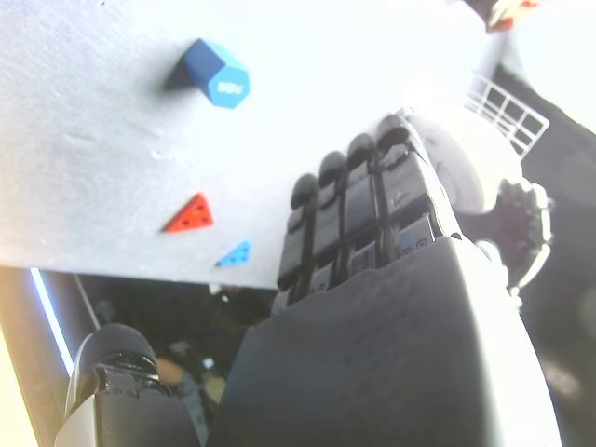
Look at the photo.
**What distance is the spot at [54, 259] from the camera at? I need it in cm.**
25.4 centimetres

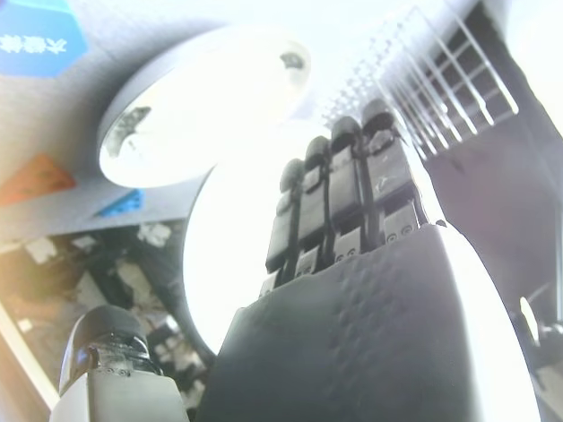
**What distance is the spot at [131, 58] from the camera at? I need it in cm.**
17.7 centimetres

